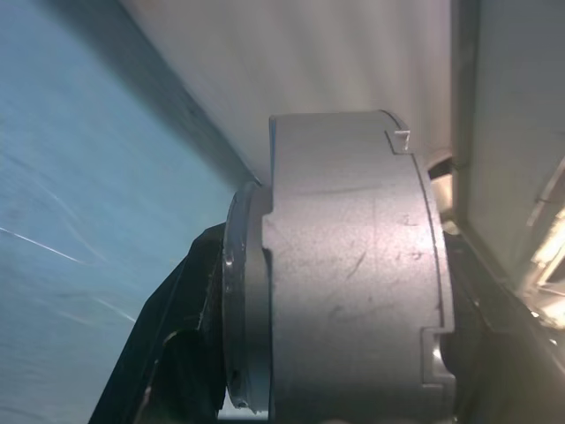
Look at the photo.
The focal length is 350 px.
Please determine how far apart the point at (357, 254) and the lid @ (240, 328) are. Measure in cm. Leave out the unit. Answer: 2.6
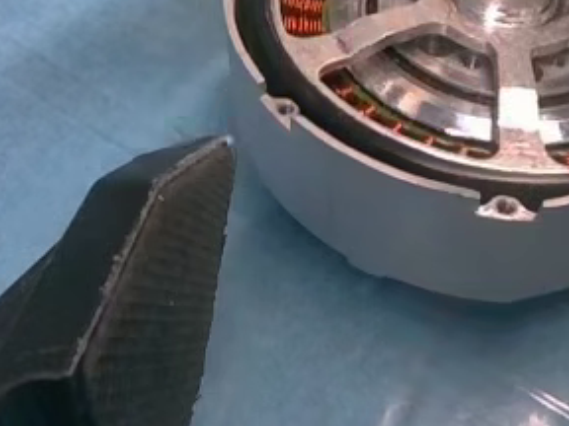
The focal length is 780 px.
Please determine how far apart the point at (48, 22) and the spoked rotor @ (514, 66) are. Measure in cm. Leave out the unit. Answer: 10.4
